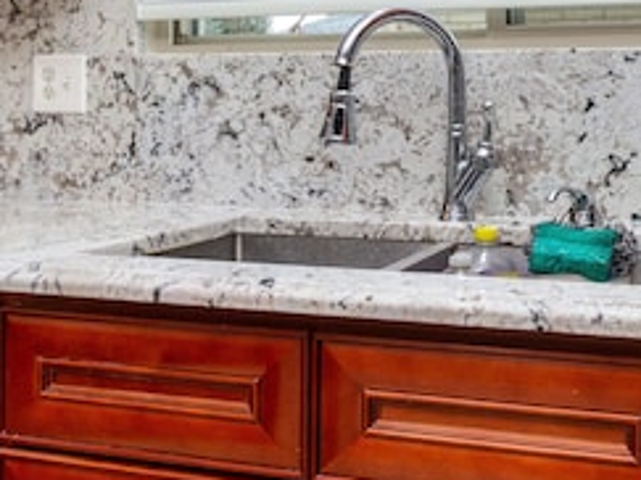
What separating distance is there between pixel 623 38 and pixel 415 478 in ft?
2.95

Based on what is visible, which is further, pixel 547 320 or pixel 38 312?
pixel 38 312

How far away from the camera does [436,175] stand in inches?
65.7

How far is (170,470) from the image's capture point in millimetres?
1154

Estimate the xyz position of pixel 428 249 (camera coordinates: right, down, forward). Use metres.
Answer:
(0.18, 0.01, 1.56)

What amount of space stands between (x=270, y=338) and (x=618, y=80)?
79cm

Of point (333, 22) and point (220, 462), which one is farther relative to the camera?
point (333, 22)

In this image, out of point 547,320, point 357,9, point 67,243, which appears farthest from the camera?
point 357,9

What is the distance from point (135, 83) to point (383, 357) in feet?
3.44

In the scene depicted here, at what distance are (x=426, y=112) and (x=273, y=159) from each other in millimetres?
306

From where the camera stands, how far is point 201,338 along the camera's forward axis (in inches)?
44.2

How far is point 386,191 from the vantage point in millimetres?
1706

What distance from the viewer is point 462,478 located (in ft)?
3.30

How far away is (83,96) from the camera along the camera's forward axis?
1936 millimetres

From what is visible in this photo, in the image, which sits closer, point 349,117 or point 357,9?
point 349,117

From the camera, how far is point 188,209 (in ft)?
5.86

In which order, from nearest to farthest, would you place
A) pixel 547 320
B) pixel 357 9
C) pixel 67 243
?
1. pixel 547 320
2. pixel 67 243
3. pixel 357 9

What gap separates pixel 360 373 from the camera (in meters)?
1.04

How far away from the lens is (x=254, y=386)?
43.3 inches

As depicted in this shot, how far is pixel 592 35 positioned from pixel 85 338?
959 mm

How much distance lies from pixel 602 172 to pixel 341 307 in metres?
0.71

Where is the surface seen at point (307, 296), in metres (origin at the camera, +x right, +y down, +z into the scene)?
(-0.01, 0.06, 1.03)

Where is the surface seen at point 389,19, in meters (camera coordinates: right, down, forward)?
(0.11, -0.35, 1.52)
